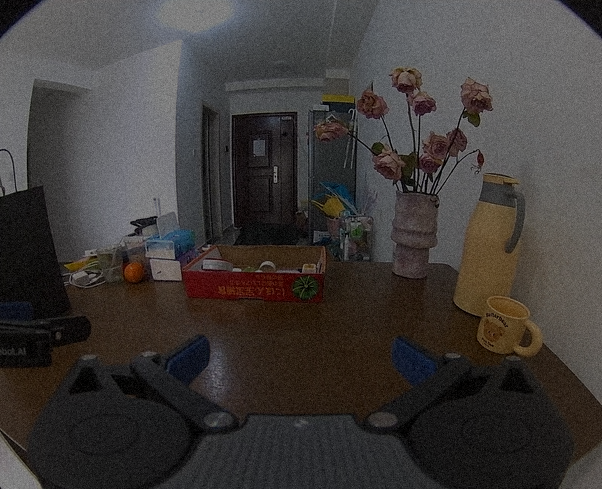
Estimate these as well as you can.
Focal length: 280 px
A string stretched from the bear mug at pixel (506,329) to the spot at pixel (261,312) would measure 0.49 m.
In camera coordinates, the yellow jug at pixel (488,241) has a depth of 0.49 m.
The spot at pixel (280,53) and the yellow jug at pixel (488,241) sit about 3.84 m from each other.
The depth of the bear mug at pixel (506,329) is 0.39 m.
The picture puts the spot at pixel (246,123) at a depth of 4.52 m.
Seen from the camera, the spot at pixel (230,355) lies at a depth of 0.44 m.
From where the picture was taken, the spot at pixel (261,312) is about 0.59 m away.
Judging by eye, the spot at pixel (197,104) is 3.02 m from the camera.
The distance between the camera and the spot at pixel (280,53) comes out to 2.94 m.
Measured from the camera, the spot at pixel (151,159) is 2.64 m away.
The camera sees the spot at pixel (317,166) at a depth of 3.18 m.
